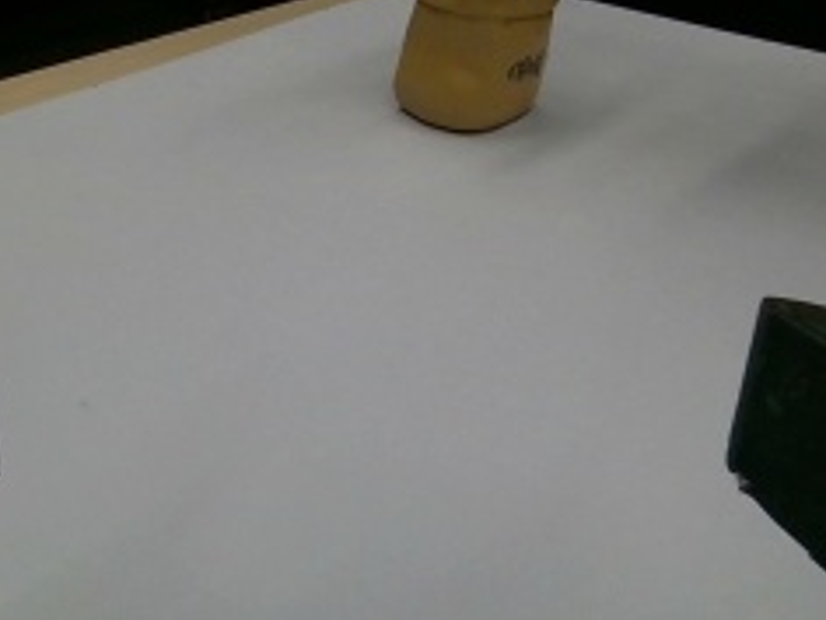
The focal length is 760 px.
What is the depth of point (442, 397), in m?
0.25
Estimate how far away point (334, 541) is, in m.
0.20
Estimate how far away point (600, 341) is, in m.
0.27
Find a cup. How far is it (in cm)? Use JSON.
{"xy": [477, 50], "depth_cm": 37.9}
